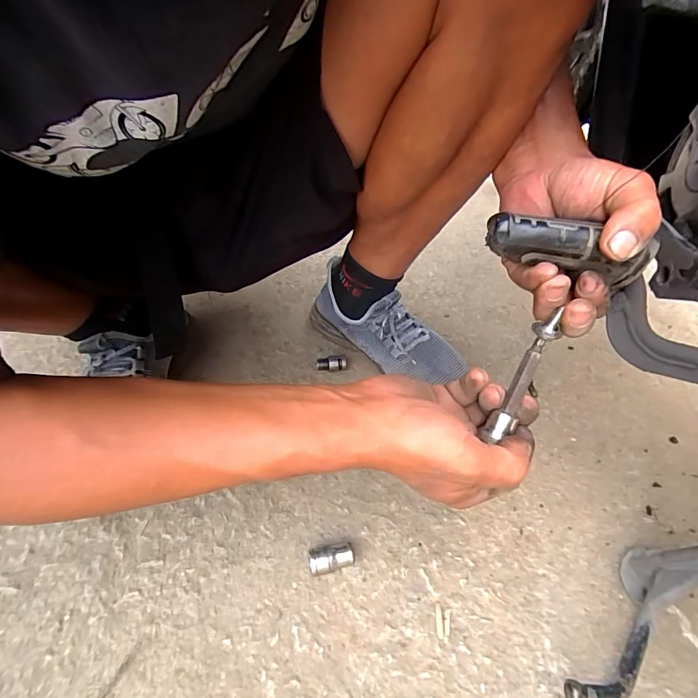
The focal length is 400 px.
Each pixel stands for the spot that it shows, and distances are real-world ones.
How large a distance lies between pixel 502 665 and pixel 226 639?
0.712ft

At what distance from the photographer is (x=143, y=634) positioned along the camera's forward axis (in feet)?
1.021

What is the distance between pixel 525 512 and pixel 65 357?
598mm

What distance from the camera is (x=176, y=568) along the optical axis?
35.1cm

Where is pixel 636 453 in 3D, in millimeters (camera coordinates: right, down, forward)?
(333, 121, 459)

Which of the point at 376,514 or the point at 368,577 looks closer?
the point at 368,577

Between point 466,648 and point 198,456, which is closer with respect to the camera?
point 198,456

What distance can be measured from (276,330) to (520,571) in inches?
16.92

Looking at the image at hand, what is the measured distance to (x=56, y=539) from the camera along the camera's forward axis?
0.360 meters

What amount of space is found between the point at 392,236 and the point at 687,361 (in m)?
0.257

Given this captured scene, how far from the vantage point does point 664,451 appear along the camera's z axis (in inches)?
18.12

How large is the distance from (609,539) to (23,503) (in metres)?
0.467

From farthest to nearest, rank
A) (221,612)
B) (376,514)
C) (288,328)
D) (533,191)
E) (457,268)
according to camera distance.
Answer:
(457,268)
(288,328)
(376,514)
(221,612)
(533,191)

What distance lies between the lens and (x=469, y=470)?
0.739 feet

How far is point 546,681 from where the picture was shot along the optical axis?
302 mm

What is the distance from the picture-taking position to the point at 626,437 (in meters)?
0.474

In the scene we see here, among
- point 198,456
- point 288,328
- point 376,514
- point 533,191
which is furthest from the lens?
point 288,328

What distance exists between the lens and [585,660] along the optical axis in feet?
1.019

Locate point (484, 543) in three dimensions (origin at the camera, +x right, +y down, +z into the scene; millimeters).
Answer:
(129, 185, 378)

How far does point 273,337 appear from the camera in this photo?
1.951ft

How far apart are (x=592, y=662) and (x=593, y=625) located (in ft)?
0.090

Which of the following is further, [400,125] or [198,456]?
[400,125]

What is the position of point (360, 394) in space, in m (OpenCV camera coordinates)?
(0.008, 0.030, 0.257)
